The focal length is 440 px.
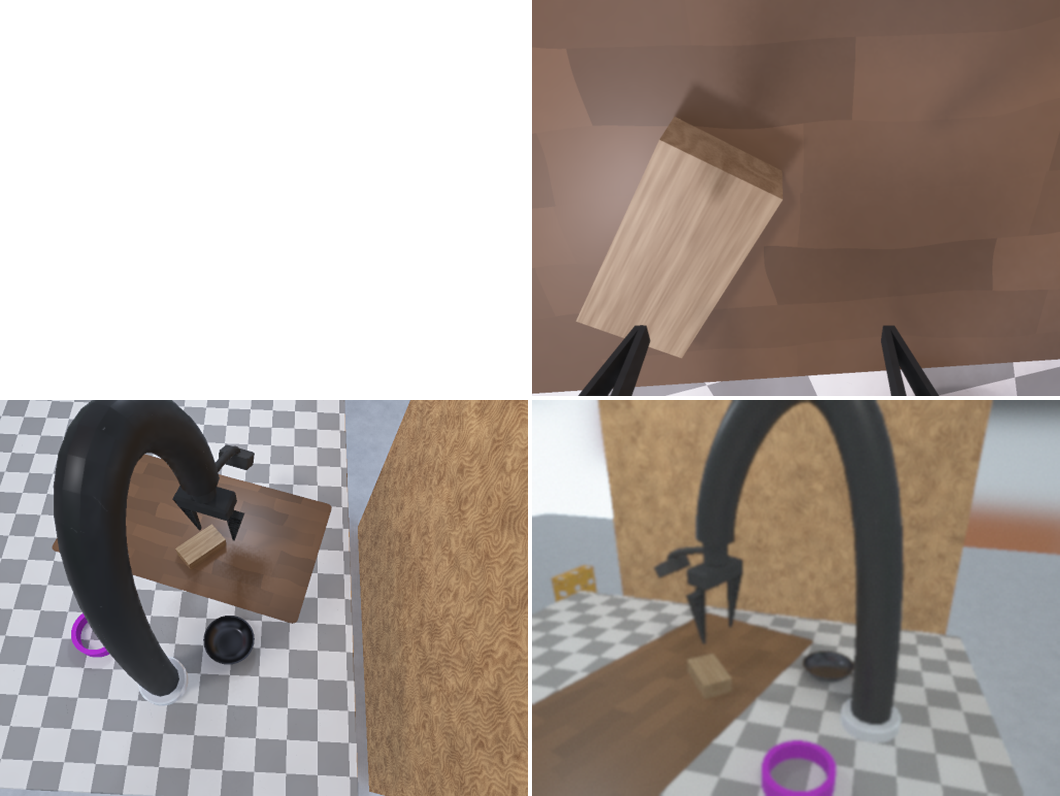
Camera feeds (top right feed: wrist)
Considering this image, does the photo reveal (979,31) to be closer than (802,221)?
Yes

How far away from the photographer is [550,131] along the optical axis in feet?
0.57

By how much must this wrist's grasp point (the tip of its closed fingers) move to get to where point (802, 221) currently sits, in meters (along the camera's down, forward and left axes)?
(-0.030, 0.067, -0.012)

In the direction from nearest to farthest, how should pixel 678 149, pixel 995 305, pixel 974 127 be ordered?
pixel 678 149, pixel 974 127, pixel 995 305

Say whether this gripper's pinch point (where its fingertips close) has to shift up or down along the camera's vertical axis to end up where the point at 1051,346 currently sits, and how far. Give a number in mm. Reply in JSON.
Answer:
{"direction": "down", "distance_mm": 42}

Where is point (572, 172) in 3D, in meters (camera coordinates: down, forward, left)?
(-0.010, 0.183, 0.092)

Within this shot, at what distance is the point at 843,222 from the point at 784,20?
0.09 metres

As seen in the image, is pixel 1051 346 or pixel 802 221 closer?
pixel 802 221

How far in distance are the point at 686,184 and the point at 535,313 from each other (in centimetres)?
12.3

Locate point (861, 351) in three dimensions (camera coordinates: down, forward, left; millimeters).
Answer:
(83, 240, -36)

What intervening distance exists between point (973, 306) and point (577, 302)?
0.20m

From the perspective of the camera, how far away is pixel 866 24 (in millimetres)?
160

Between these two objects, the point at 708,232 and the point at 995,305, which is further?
the point at 995,305

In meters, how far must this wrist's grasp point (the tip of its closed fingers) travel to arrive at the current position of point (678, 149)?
0.07

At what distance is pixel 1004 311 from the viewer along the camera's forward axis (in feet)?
0.75

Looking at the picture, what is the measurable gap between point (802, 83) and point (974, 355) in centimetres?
18.0

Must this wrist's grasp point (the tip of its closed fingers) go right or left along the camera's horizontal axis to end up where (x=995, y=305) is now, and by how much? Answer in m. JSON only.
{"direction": "right", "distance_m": 0.112}

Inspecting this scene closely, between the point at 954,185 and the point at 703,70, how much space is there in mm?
115

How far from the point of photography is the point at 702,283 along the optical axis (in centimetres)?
18.1

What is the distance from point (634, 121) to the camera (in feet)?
0.57

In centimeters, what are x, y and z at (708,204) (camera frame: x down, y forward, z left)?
(0.3, 16.4, 3.3)

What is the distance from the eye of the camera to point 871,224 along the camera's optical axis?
0.658ft

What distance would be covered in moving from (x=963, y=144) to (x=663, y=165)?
120 mm

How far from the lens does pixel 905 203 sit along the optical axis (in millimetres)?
196

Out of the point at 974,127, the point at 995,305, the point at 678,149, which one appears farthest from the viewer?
the point at 995,305

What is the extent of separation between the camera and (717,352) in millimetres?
236

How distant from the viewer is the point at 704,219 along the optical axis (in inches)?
6.56
